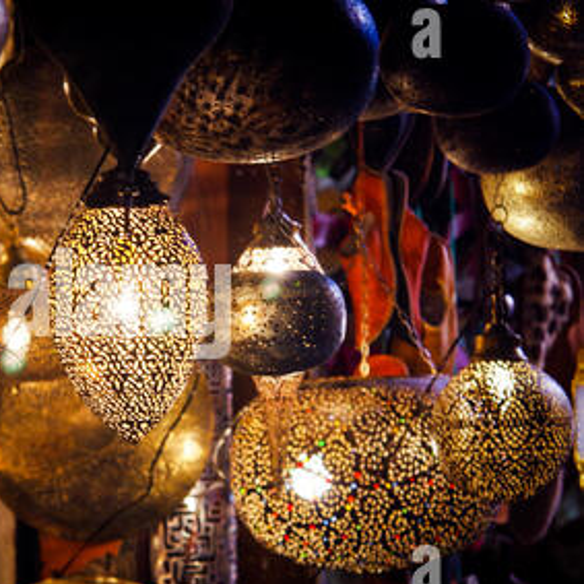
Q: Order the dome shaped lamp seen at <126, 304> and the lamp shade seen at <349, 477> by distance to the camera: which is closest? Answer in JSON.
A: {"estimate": "dome shaped lamp"}
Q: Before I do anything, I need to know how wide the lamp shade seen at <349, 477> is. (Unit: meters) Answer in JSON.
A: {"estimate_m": 0.393}
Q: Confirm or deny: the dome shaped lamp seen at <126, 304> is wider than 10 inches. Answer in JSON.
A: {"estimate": false}
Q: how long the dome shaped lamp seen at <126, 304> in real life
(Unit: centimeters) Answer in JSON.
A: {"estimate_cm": 32.1}
